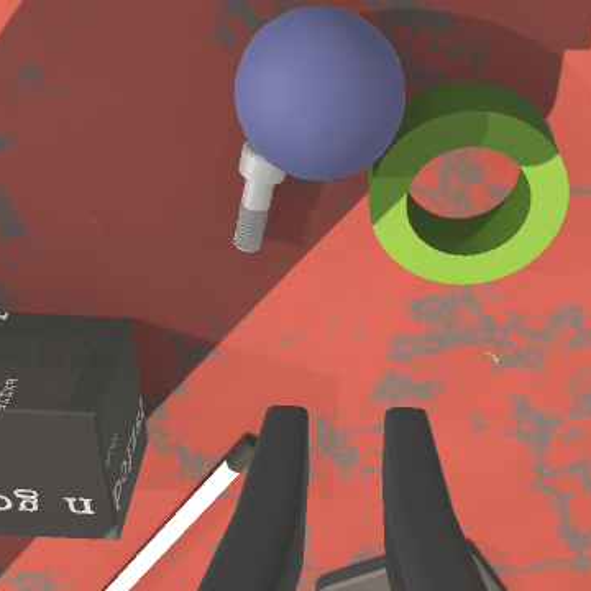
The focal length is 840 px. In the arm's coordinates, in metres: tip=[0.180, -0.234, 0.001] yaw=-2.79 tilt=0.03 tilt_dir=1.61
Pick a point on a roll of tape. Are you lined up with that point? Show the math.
Roll of tape: pixel (491, 230)
Spot straight below the gripper: (355, 121)
Offset right in the image ≈ 0.038 m
Offset up in the image ≈ -0.045 m
Image right, in the arm's axes = (cos(yaw), sin(yaw)) = (cos(-2.79), sin(-2.79)) = (-0.939, -0.344)
Image up, in the arm's axes = (-sin(yaw), cos(yaw)) = (0.344, -0.939)
Move = offset right · image right + offset up · image up = 0.038 · (-0.939, -0.344) + (-0.045) · (0.344, -0.939) = (-0.051, 0.029) m
Goal = tip + move = (0.180, -0.234) + (-0.051, 0.029) = (0.129, -0.205) m
Distance to move = √((-0.051)² + 0.029²) = 0.059 m
Lined up (within 0.02 m)? 0.059 ≥ 0.02, so no
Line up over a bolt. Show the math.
Bolt: pixel (255, 197)
Spot straight below the gripper: (355, 121)
Offset right in the image ≈ -0.026 m
Offset up in the image ≈ -0.036 m
Image right, in the arm's axes = (cos(yaw), sin(yaw)) = (cos(-2.79), sin(-2.79)) = (-0.939, -0.344)
Image up, in the arm's axes = (-sin(yaw), cos(yaw)) = (0.344, -0.939)
Move = offset right · image right + offset up · image up = -0.026 · (-0.939, -0.344) + (-0.036) · (0.344, -0.939) = (0.012, 0.043) m
Goal = tip + move = (0.180, -0.234) + (0.012, 0.043) = (0.192, -0.191) m
Distance to move = √(0.012² + 0.043²) = 0.045 m
Lined up already (within 0.02 m)? 0.045 ≥ 0.02, so no
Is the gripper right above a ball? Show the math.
Ball: pixel (319, 92)
Spot straight below the gripper: (355, 121)
Offset right in the image ≈ -0.007 m
Offset up in the image ≈ 0.006 m
Image right, in the arm's axes = (cos(yaw), sin(yaw)) = (cos(-2.79), sin(-2.79)) = (-0.939, -0.344)
Image up, in the arm's axes = (-sin(yaw), cos(yaw)) = (0.344, -0.939)
Move = offset right · image right + offset up · image up = -0.007 · (-0.939, -0.344) + 0.006 · (0.344, -0.939) = (0.009, -0.003) m
Goal = tip + move = (0.180, -0.234) + (0.009, -0.003) = (0.189, -0.237) m
Distance to move = √(0.009² + (-0.003)²) = 0.009 m
Lined up (within 0.02 m)? 0.009 < 0.02, so yes
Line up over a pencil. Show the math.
Pencil: pixel (187, 514)
Spot straight below the gripper: (355, 121)
Offset right in the image ≈ -0.059 m
Offset up in the image ≈ -0.171 m
Image right, in the arm's axes = (cos(yaw), sin(yaw)) = (cos(-2.79), sin(-2.79)) = (-0.939, -0.344)
Image up, in the arm's axes = (-sin(yaw), cos(yaw)) = (0.344, -0.939)
Move = offset right · image right + offset up · image up = -0.059 · (-0.939, -0.344) + (-0.171) · (0.344, -0.939) = (-0.003, 0.181) m
Goal = tip + move = (0.180, -0.234) + (-0.003, 0.181) = (0.177, -0.053) m
Distance to move = √((-0.003)² + 0.181²) = 0.181 m
Lined up already (within 0.02 m)? 0.181 ≥ 0.02, so no
